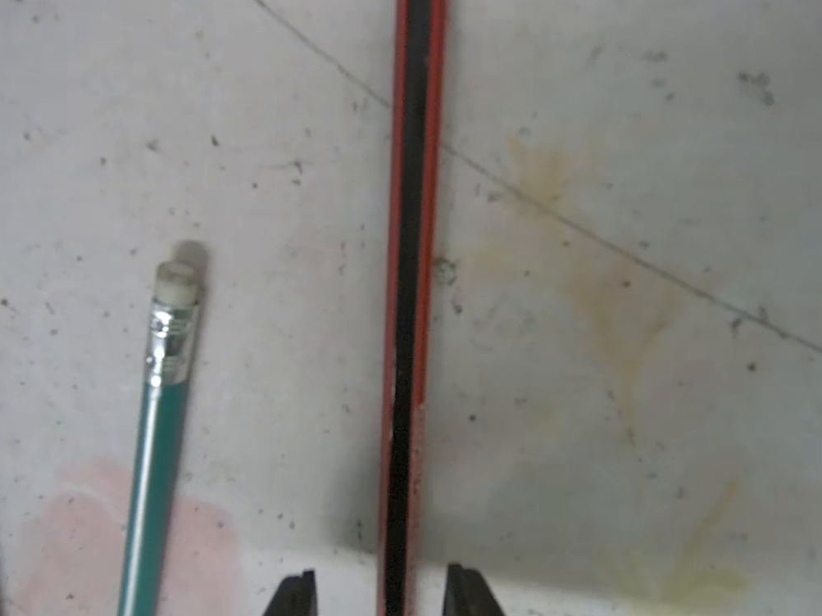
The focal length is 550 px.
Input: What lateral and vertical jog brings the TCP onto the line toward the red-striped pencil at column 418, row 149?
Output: Right: 0.6 cm, up: 6.7 cm
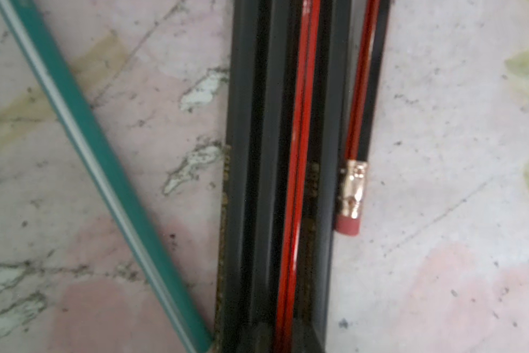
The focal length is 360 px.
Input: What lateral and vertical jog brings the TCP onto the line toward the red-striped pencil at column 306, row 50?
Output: Right: 0.7 cm, up: 6.5 cm
